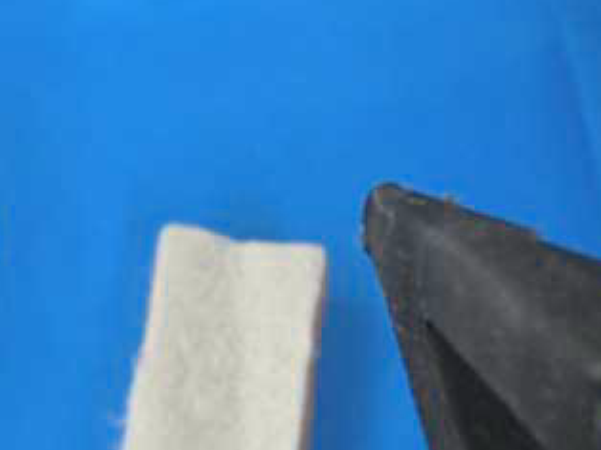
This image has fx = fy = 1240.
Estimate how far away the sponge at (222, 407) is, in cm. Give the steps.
Actual span ≈ 5.4 cm
Edges: (128, 396), (308, 418)
Span in pixels = sqrt((308 - 128)^2 + (418 - 396)^2) = 181 px
Distance from the camera = focal length * actual span / span in pixels = 1240 * 5.4 / 181 = 37.0 cm
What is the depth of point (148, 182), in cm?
44.3
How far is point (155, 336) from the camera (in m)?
0.383
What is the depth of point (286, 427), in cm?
36.9
